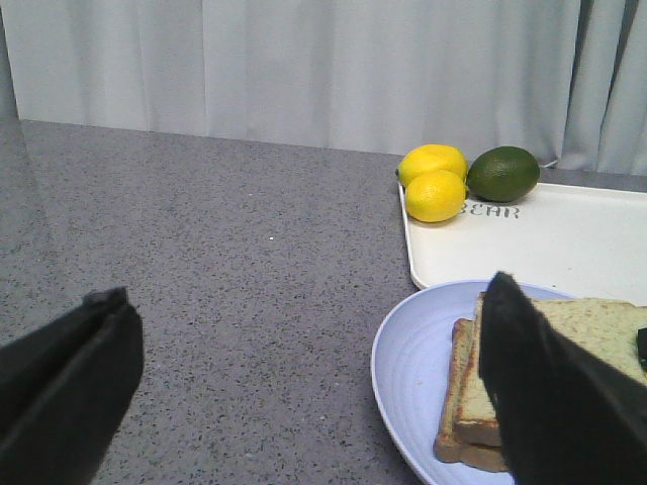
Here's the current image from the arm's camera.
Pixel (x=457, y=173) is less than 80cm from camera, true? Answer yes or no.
Yes
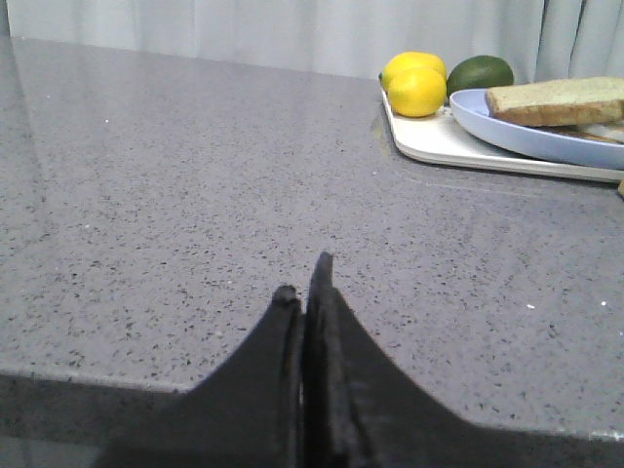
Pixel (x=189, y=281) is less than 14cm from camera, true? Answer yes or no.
No
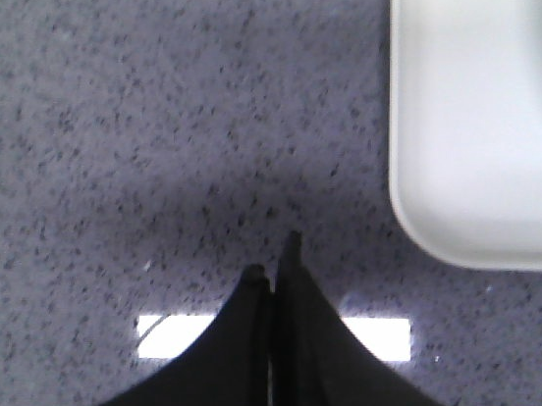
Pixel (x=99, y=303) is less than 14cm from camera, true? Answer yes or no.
No
